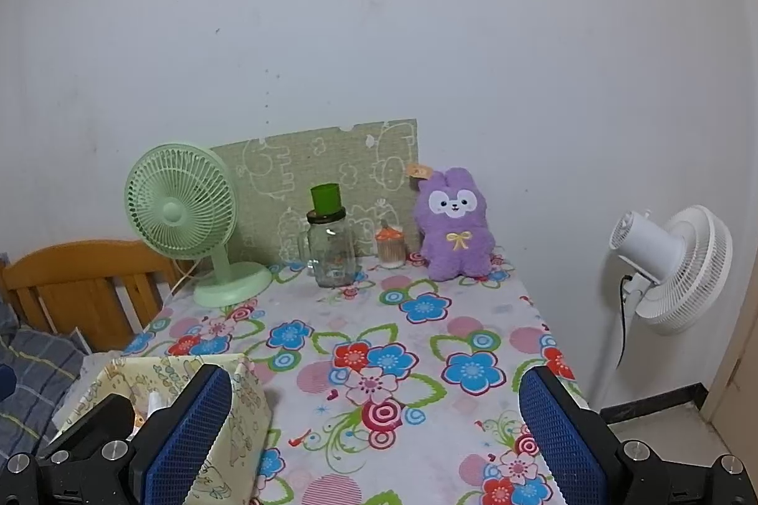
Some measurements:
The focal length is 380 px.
the purple plush toy est. width (inches):
5
range to the purple plush toy (inches):
26
straight-line distance the purple plush toy located at 458,243 to the white floor fan located at 680,263 (inches):
19
the white floor fan distance from viewpoint (inches):
23
